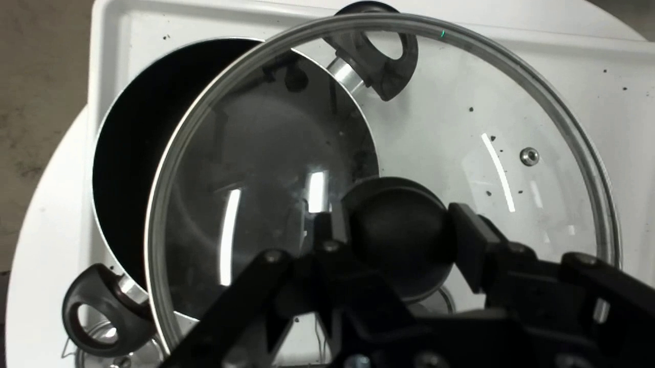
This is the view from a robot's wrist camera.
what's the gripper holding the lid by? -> The gripper is at the dark round knob in the middle of the lid.
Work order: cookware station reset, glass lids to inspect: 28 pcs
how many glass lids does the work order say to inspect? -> The work order says to inspect 28 glass lids.
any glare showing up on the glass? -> Yes, bright streaks of reflected light
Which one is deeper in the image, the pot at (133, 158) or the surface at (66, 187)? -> the surface at (66, 187)
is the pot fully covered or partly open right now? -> Partly open
